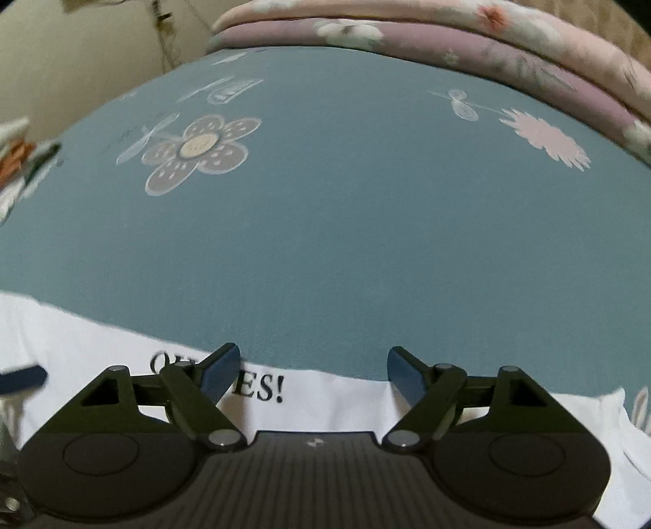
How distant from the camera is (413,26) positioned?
1.601 feet

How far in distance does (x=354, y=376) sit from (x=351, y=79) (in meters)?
0.47

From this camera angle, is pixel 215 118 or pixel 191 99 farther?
pixel 191 99

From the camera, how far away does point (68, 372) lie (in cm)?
16.0

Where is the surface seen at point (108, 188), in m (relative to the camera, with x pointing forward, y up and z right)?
(0.308, 0.116, -0.261)

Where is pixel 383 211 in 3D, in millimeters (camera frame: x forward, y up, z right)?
(226, 52, 52)

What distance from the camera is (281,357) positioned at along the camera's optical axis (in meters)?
0.17

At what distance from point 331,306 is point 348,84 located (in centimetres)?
39.9

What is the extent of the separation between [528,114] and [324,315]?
47.5 cm

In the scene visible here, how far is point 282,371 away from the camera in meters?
0.16

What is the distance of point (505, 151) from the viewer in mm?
274

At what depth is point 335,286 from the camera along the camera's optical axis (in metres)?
0.19

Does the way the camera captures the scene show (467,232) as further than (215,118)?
No

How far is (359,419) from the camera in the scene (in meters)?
0.14

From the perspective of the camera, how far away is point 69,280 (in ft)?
0.72

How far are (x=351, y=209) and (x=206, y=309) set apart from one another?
0.13 meters

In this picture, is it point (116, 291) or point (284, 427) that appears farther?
point (116, 291)

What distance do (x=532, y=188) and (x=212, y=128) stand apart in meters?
0.39

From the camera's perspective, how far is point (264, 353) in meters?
0.17

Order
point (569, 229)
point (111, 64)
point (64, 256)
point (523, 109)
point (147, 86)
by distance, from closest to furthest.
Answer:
point (569, 229) < point (64, 256) < point (523, 109) < point (147, 86) < point (111, 64)

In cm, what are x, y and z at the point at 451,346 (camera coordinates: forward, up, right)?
(15.8, -3.8, 7.7)

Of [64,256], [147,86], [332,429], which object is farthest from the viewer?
[147,86]

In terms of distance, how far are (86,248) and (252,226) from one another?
0.603 feet
